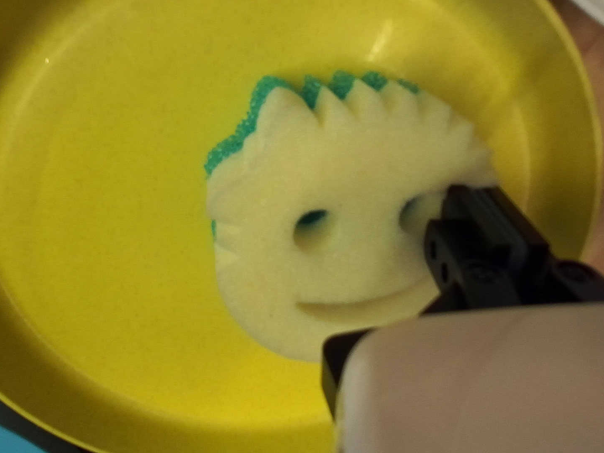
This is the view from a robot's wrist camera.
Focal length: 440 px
- real distance the sponge at (336, 176) to the yellow plate at (85, 217): 4 inches
- depth at the sponge at (336, 176): 5 inches
- far object the yellow plate at (85, 217) vs the surface at (278, 86): the yellow plate at (85, 217)
- the surface at (598, 346) distance from viewpoint: 3 inches
